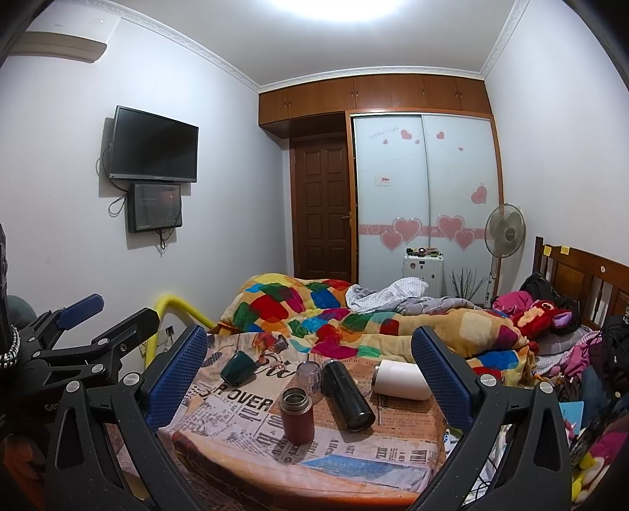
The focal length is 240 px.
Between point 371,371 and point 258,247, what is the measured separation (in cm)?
215.8

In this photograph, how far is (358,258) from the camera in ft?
7.968

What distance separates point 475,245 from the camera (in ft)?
6.390

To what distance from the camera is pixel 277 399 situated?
1.673 feet

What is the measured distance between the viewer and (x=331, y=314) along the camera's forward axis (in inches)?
44.48

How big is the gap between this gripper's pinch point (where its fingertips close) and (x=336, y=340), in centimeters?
81.9

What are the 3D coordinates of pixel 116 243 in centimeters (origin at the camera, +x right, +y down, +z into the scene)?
(-109.1, -9.2, 108.4)

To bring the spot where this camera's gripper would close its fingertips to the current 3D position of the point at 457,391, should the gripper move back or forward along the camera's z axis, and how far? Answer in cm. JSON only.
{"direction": "back", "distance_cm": 5.7}

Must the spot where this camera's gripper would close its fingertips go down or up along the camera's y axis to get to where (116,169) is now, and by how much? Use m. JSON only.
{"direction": "up", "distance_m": 0.533}

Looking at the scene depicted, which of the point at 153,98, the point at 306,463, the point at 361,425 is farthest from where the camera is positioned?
the point at 153,98

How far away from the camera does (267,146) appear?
2723 millimetres

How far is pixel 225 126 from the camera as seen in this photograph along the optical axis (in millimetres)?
1935

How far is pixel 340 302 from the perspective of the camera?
4.314 feet

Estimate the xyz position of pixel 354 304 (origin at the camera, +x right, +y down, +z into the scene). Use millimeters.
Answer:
(252, 240, 1267)

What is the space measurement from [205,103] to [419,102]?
201.4cm

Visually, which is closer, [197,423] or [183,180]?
[197,423]

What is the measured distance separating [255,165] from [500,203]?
2.616 meters

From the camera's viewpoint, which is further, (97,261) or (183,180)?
(183,180)

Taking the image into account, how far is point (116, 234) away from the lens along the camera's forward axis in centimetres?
107.7

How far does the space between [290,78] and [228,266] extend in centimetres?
218.5

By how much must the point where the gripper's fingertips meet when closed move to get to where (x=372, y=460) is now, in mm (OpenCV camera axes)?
(120, 332, 190)

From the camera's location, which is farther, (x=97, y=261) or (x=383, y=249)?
(x=383, y=249)

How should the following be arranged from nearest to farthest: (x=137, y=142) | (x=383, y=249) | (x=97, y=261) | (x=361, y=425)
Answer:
(x=361, y=425)
(x=97, y=261)
(x=137, y=142)
(x=383, y=249)

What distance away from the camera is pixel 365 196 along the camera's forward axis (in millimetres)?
2300

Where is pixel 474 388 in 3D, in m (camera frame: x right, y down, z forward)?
(0.064, 0.049, 0.066)

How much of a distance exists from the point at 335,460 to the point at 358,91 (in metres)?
2.767

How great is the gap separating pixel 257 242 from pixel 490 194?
2.521 meters
